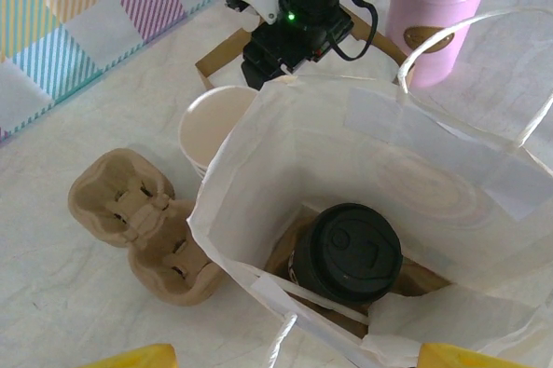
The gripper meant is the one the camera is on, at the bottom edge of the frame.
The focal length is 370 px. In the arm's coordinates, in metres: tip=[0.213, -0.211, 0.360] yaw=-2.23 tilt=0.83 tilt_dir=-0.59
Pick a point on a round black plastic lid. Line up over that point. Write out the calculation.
Round black plastic lid: at (357, 253)
Spot straight below the gripper: (320, 367)
Error right in the image ≈ 0.037 m
Error up in the image ≈ 0.088 m
Image right, in the arm's axes = (cos(yaw), sin(yaw)) = (cos(-2.23), sin(-2.23)) = (-0.612, -0.790)
Image up, in the arm's axes = (-sin(yaw), cos(yaw)) = (0.790, -0.612)
Move = error right × image right + error up × image up = 0.037 × (-0.612, -0.790) + 0.088 × (0.790, -0.612) = (0.047, -0.083) m
Target = tip + move = (0.213, -0.211) + (0.047, -0.083) = (0.260, -0.294) m
Length of the move = √(0.047² + (-0.083)²) = 0.095 m
Lined up to begin with (within 0.02 m)? 0.095 ≥ 0.02, so no
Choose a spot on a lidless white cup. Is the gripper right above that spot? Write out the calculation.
Lidless white cup: at (214, 114)
Spot straight below the gripper: (320, 367)
Error right in the image ≈ -0.088 m
Error up in the image ≈ 0.223 m
Image right, in the arm's axes = (cos(yaw), sin(yaw)) = (cos(-2.23), sin(-2.23)) = (-0.612, -0.790)
Image up, in the arm's axes = (-sin(yaw), cos(yaw)) = (0.790, -0.612)
Move = error right × image right + error up × image up = -0.088 × (-0.612, -0.790) + 0.223 × (0.790, -0.612) = (0.230, -0.067) m
Target = tip + move = (0.213, -0.211) + (0.230, -0.067) = (0.443, -0.278) m
Length of the move = √(0.230² + (-0.067)²) = 0.240 m
Lined up (within 0.02 m)? 0.240 ≥ 0.02, so no
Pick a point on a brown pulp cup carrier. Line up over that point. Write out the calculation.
Brown pulp cup carrier: at (121, 199)
Spot straight below the gripper: (320, 367)
Error right in the image ≈ -0.248 m
Error up in the image ≈ 0.205 m
Image right, in the arm's axes = (cos(yaw), sin(yaw)) = (cos(-2.23), sin(-2.23)) = (-0.612, -0.790)
Image up, in the arm's axes = (-sin(yaw), cos(yaw)) = (0.790, -0.612)
Move = error right × image right + error up × image up = -0.248 × (-0.612, -0.790) + 0.205 × (0.790, -0.612) = (0.314, 0.070) m
Target = tip + move = (0.213, -0.211) + (0.314, 0.070) = (0.527, -0.141) m
Length of the move = √(0.314² + 0.070²) = 0.322 m
Lined up to begin with (within 0.02 m)? 0.322 ≥ 0.02, so no
